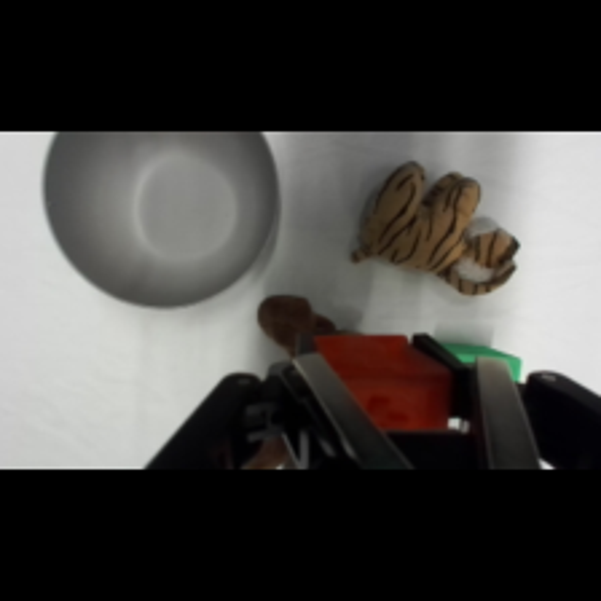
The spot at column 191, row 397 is 0 centimeters above the table.
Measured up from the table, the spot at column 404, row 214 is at 6 centimeters.
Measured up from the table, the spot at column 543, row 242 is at 0 centimeters.
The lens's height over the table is 31 centimeters.
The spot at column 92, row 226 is 3 centimeters above the table.
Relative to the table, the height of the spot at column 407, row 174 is 8 centimeters.
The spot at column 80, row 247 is 5 centimeters above the table.
